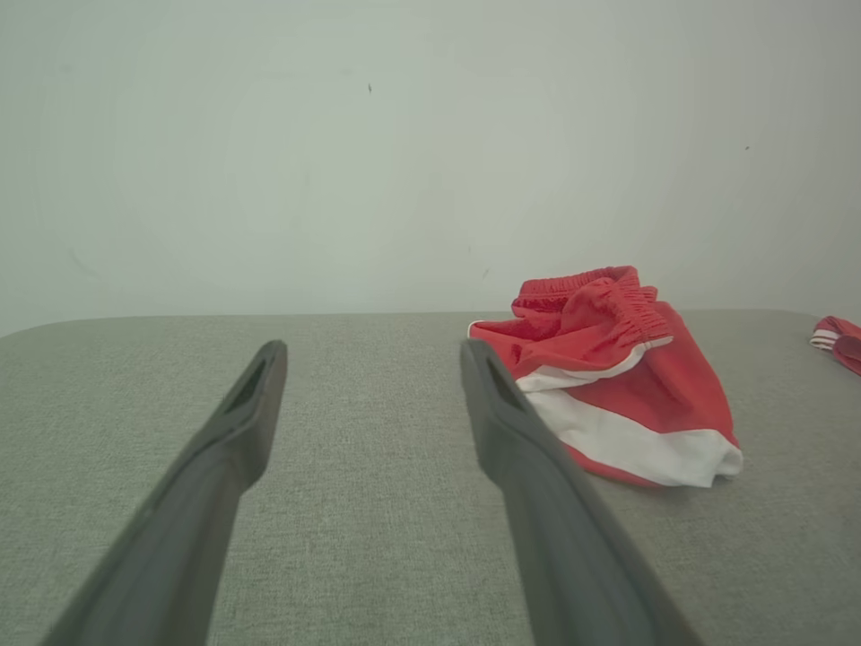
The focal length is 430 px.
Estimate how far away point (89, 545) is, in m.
0.23
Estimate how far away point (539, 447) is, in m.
0.08
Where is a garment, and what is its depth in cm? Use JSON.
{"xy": [605, 377], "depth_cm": 28.7}
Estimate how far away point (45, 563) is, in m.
0.21
